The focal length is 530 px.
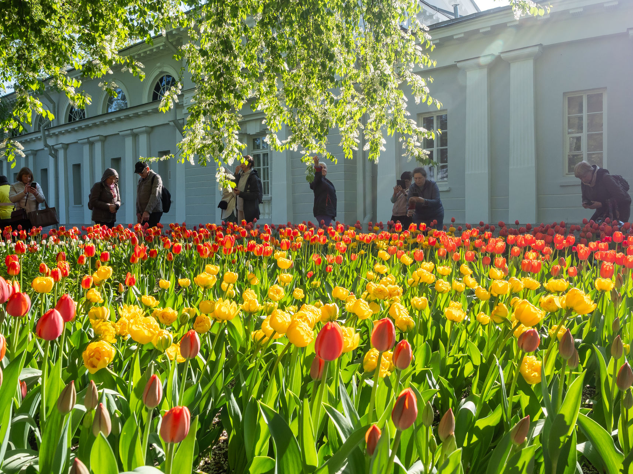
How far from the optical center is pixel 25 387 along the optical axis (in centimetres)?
150

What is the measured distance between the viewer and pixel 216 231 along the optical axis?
5363 millimetres

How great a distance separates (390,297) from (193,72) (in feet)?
20.1

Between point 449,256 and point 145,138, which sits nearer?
point 449,256

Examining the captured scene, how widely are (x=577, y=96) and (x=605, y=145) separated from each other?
1.33 metres

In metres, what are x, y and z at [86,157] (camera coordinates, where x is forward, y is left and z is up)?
(23.26, 10.16, 3.50)

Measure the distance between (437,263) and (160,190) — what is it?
19.3 feet

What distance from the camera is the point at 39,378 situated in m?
1.58

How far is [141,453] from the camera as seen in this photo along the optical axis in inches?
41.9

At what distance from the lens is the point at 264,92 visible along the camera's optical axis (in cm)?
649

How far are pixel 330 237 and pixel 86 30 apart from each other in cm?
423

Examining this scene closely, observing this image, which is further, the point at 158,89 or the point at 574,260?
the point at 158,89

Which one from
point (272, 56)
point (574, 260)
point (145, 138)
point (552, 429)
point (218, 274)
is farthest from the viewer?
point (145, 138)

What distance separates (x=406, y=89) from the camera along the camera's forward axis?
14253 millimetres

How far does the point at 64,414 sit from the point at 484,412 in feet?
3.57

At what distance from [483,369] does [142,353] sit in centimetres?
120

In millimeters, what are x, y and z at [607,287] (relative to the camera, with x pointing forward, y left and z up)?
(2117, -1152, -199)

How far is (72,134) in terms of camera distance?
24.1m

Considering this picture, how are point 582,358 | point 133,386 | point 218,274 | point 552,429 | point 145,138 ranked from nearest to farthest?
1. point 552,429
2. point 133,386
3. point 582,358
4. point 218,274
5. point 145,138

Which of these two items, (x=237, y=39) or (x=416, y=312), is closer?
(x=416, y=312)

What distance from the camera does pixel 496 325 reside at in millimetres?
2402

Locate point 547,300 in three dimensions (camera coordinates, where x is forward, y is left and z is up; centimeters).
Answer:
(177, -77, -21)

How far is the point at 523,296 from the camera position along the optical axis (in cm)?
269
